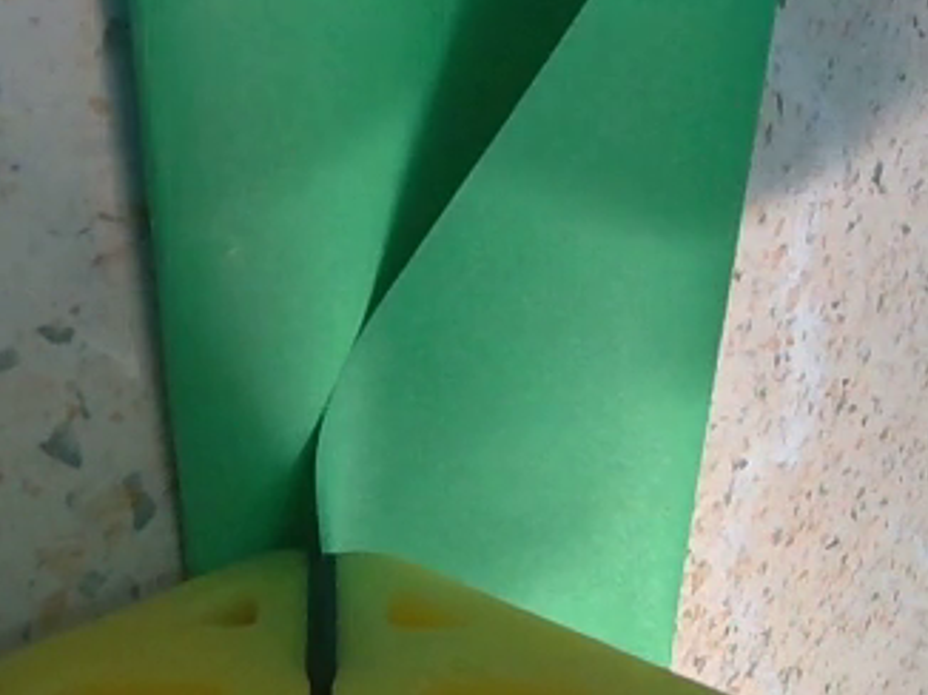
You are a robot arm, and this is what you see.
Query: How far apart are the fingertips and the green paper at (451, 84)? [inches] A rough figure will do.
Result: Distance from the claw tips to the green paper at (451, 84) is estimated at 2 inches.
